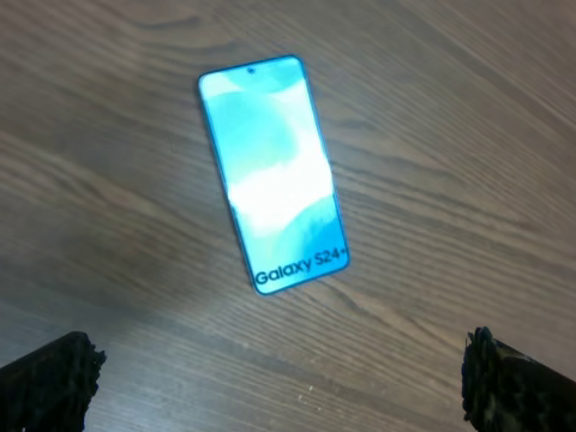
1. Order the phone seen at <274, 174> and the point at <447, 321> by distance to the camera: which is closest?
phone seen at <274, 174>
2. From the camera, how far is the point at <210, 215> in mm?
271
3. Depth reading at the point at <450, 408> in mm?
343
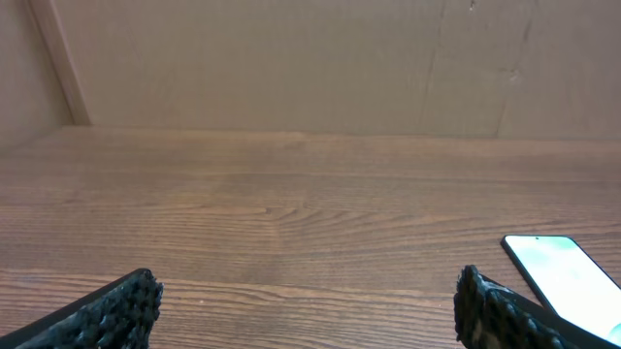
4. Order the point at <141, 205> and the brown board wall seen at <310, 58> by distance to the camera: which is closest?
point at <141, 205>
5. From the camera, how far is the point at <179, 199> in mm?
426
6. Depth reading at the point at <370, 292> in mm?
295
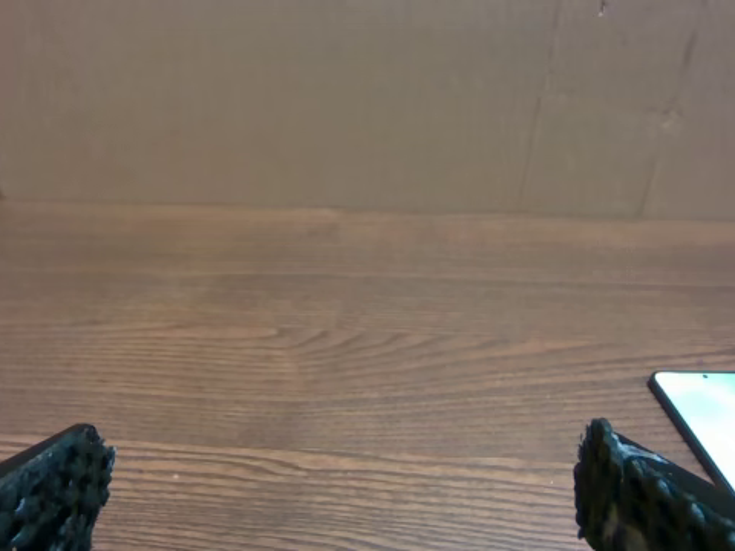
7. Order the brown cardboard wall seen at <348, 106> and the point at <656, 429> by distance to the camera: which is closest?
point at <656, 429>
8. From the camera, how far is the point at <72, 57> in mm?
550
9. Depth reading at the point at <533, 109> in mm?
563
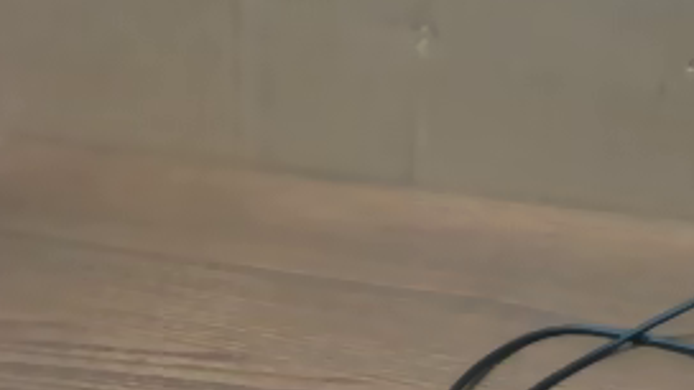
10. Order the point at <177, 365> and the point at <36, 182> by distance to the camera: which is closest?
point at <177, 365>
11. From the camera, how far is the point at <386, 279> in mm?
520
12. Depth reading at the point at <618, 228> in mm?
587
